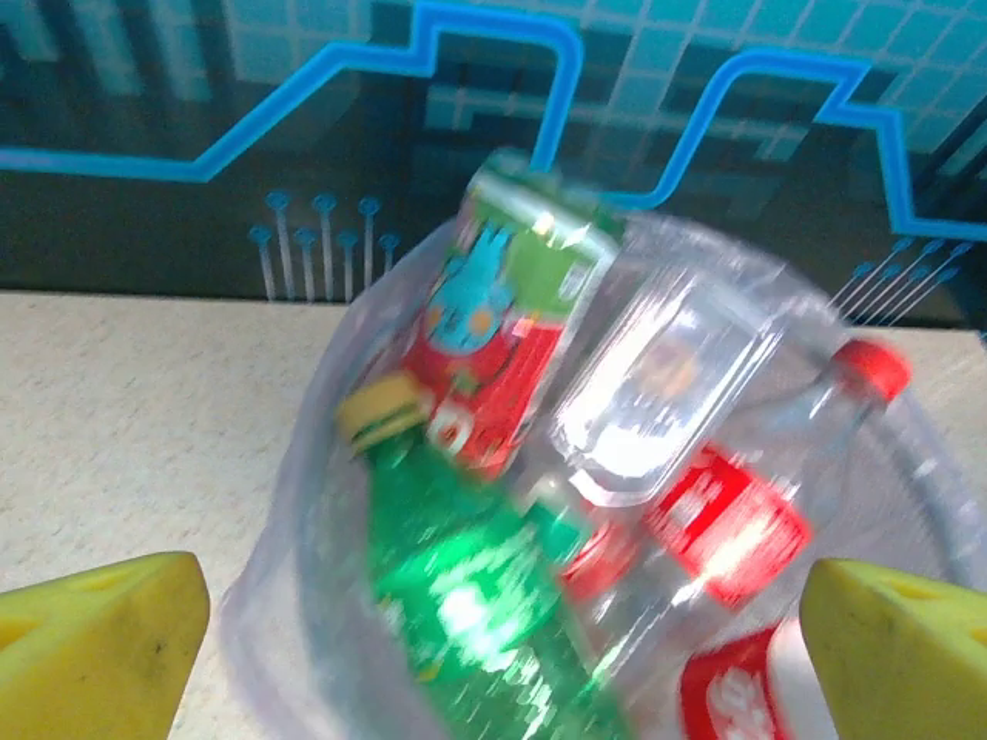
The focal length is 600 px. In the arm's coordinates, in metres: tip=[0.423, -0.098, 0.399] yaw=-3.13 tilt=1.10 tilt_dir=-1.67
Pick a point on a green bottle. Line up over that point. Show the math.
Green bottle: at (478, 617)
Spot straight below the gripper: (424, 687)
Error right in the picture ≈ 0.013 m
Error up in the picture ≈ 0.018 m
Picture right, in the arm's axes = (cos(yaw), sin(yaw)) = (cos(-3.13), sin(-3.13)) = (-1.000, -0.012)
Picture up, in the arm's axes = (-sin(yaw), cos(yaw)) = (0.012, -1.000)
Move = error right × picture right + error up × picture up = 0.013 × (-1.000, -0.012) + 0.018 × (0.012, -1.000) = (-0.013, -0.018) m
Goal = tip + move = (0.423, -0.098) + (-0.013, -0.018) = (0.410, -0.116) m
Length of the move = √((-0.013)² + (-0.018)²) = 0.022 m
Lined up before the move (within 0.02 m)? 0.022 ≥ 0.02, so no
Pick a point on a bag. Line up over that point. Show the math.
Bag: at (293, 509)
Spot straight below the gripper: (424, 687)
Error right in the picture ≈ -0.050 m
Error up in the picture ≈ 0.053 m
Picture right, in the arm's axes = (cos(yaw), sin(yaw)) = (cos(-3.13), sin(-3.13)) = (-1.000, -0.012)
Picture up, in the arm's axes = (-sin(yaw), cos(yaw)) = (0.012, -1.000)
Move = error right × picture right + error up × picture up = -0.050 × (-1.000, -0.012) + 0.053 × (0.012, -1.000) = (0.051, -0.052) m
Goal = tip + move = (0.423, -0.098) + (0.051, -0.052) = (0.474, -0.150) m
Length of the move = √(0.051² + (-0.052)²) = 0.073 m
Lined up before the move (within 0.02 m)? 0.073 ≥ 0.02, so no
